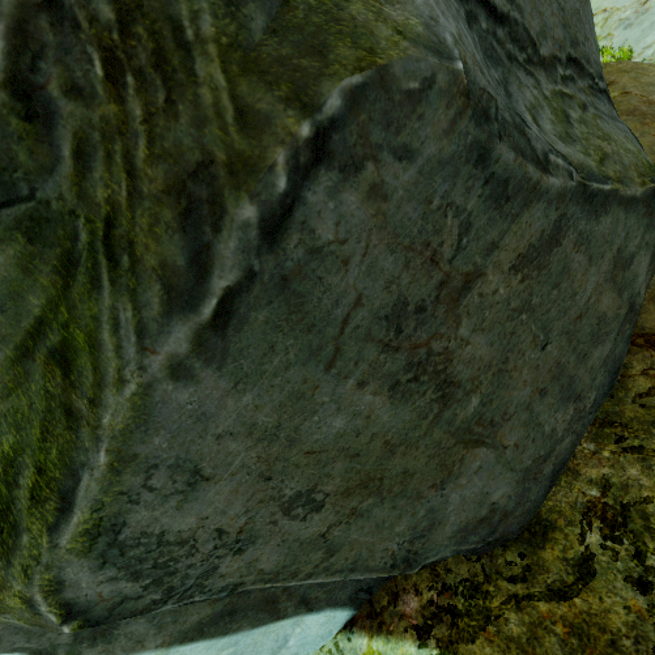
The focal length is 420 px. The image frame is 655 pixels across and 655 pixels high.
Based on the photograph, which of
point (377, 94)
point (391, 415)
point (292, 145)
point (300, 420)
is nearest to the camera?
point (292, 145)

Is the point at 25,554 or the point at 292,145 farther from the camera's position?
the point at 25,554

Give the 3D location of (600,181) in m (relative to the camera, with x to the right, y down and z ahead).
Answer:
(0.96, -0.52, 1.45)

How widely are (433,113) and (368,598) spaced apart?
241 centimetres

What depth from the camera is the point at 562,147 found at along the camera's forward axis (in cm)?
147

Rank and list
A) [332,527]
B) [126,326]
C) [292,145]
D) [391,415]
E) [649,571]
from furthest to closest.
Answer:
[649,571]
[332,527]
[391,415]
[126,326]
[292,145]

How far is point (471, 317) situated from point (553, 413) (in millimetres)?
914

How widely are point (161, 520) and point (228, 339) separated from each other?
21.8 inches

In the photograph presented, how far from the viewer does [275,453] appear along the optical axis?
113cm

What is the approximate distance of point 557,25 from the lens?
6.10 ft

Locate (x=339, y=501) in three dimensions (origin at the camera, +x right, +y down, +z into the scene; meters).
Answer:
(0.04, 0.56, 1.36)

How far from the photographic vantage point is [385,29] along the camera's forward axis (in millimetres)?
823

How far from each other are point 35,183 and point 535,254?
1342 mm

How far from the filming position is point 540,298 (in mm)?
1454

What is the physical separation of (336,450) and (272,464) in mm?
195

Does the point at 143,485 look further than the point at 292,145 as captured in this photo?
Yes

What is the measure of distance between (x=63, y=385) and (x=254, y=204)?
0.58 metres

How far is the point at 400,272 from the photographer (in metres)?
1.04

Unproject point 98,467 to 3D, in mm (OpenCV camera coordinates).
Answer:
(-514, 314, 954)

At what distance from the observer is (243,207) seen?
765 mm

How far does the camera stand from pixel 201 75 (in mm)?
726

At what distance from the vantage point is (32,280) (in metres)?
0.87

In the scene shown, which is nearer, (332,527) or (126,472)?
(126,472)
